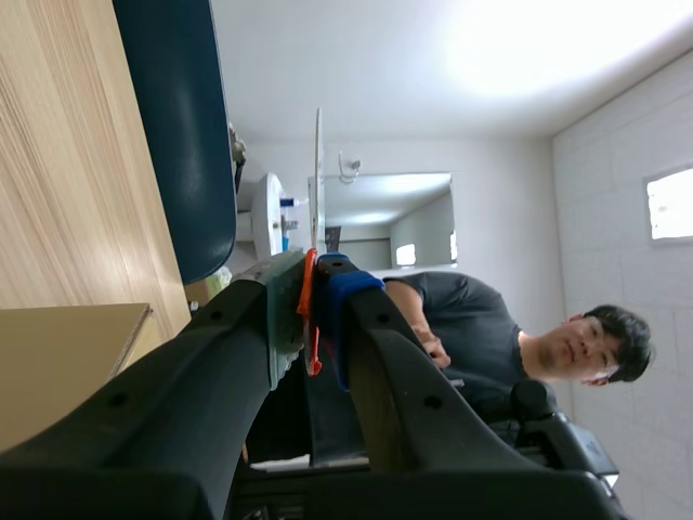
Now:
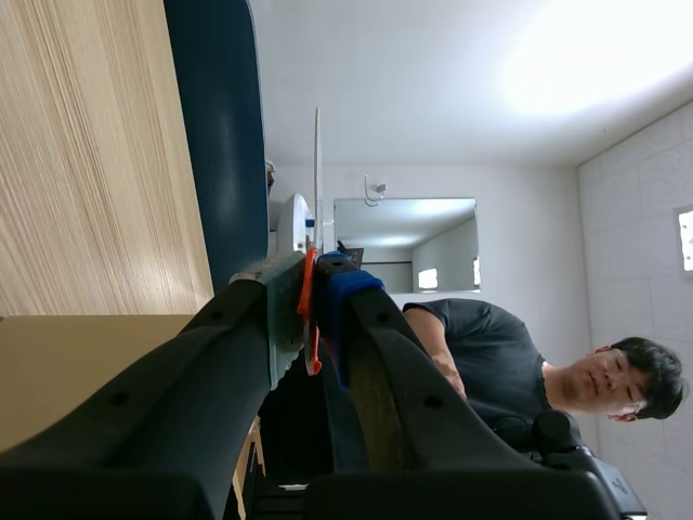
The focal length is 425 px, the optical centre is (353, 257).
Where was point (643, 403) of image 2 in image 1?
[616, 368]
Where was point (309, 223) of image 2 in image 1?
[283, 203]
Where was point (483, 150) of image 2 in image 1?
[457, 123]
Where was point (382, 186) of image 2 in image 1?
[357, 163]
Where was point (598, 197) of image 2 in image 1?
[570, 168]
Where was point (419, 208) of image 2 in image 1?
[395, 184]
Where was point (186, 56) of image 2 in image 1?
[134, 22]
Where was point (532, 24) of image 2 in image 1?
out of view
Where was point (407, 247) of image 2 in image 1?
[385, 224]
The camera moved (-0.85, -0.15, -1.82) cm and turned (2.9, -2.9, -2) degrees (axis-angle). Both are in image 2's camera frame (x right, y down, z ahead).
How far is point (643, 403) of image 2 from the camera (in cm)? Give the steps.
In image 1: (616, 368)
Lens distortion: small
With the camera's turn undone = (616, 368) rotated by (-2.9, 2.9, 2) degrees = (647, 406)
Shift in x = 647 - 643 = 4 px, too small to triangulate
Depth ≈ 93.4 cm
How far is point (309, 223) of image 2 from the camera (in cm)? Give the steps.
In image 1: (283, 203)
Lens distortion: small
With the camera's turn undone = (283, 203) rotated by (-2.9, 2.9, 2) degrees = (307, 223)
Shift in x = 307 - 309 = -2 px, too small to triangulate
Depth ≈ 266.1 cm
